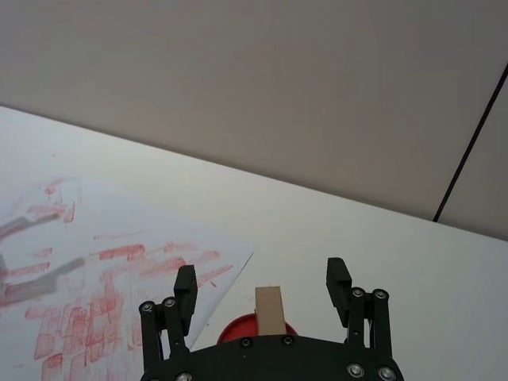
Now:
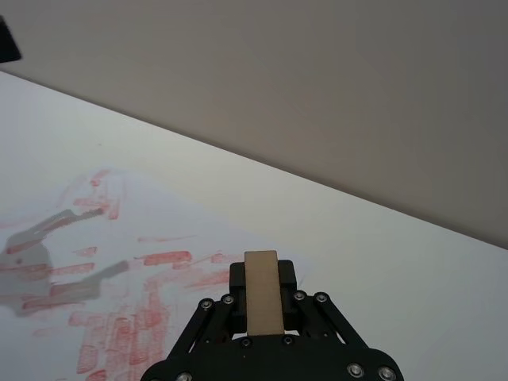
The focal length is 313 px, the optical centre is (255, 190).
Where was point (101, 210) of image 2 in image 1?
[57, 215]
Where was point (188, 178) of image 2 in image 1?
[142, 180]
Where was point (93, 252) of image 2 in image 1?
[48, 252]
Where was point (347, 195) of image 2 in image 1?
[290, 185]
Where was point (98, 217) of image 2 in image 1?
[53, 222]
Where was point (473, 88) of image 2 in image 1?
[383, 82]
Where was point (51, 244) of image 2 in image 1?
[5, 249]
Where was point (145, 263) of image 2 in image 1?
[100, 258]
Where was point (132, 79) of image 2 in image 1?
[84, 92]
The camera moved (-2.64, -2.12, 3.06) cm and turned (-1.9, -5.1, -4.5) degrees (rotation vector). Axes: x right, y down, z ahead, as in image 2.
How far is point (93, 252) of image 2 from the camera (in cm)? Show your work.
Match in image 1: (48, 252)
Lens distortion: small
With the camera's turn undone = (48, 252) rotated by (1.9, 5.1, 4.5) degrees = (83, 224)
Disparity in y = 224 - 252 = -28 px
Pixels from centre = 224 - 190 = 34 px
Depth = (focal length * move down - pixels from centre * move ahead) / disparity = (313 * (-2.12) - 34 * 3.06) / (-28) = (-663.56 - 104.04) / (-28) = -767.6 / (-28) = 27.4 cm
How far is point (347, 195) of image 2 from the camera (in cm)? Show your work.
Match in image 1: (290, 185)
Lens distortion: small
With the camera's turn undone = (290, 185) rotated by (1.9, 5.1, 4.5) degrees = (319, 178)
Disparity in x = 319 - 347 = -28 px
Pixels from centre = 319 - 255 = 64 px
Depth = (focal length * move right - pixels from centre * move ahead) / disparity = (313 * (-2.64) - 64 * 3.06) / (-28) = (-826.32 - 195.84) / (-28) = -1022.16 / (-28) = 36.5 cm
